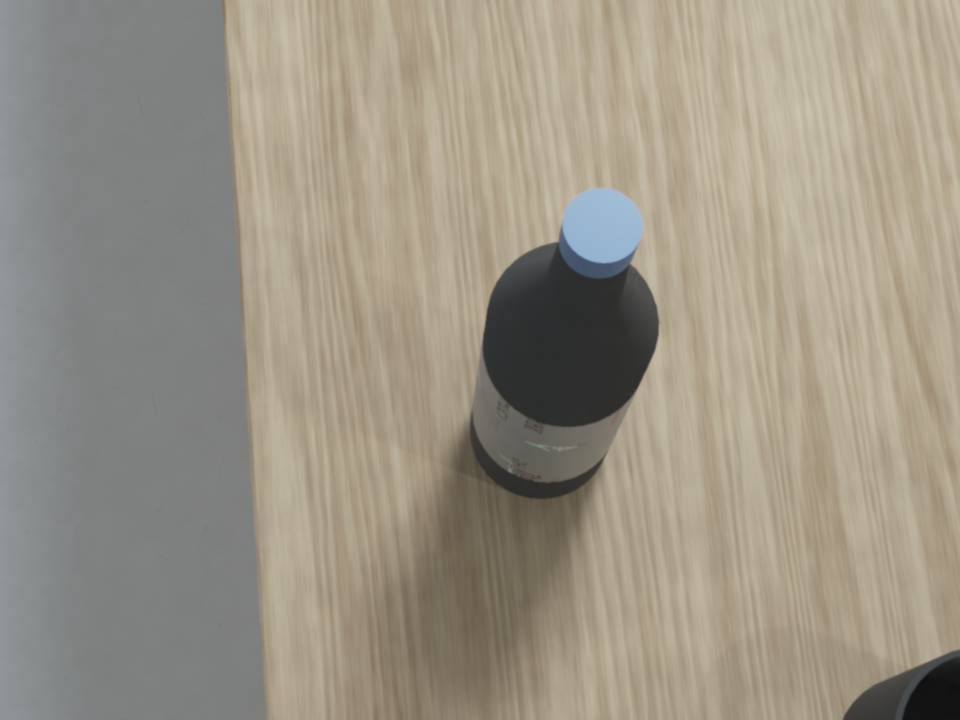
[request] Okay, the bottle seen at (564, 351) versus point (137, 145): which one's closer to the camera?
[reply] The bottle seen at (564, 351).
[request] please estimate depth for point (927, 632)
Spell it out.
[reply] Ninety-one centimetres.
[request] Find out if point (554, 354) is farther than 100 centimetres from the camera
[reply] Nope.
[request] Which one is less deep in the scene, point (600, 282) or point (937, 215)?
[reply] Point (600, 282).
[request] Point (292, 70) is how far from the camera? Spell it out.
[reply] Ninety-nine centimetres.
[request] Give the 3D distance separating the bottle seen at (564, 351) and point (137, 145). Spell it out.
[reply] One hundred thirty-one centimetres.
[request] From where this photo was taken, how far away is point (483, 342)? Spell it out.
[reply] Seventy-seven centimetres.
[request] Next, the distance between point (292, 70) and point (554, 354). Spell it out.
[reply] Thirty-four centimetres.
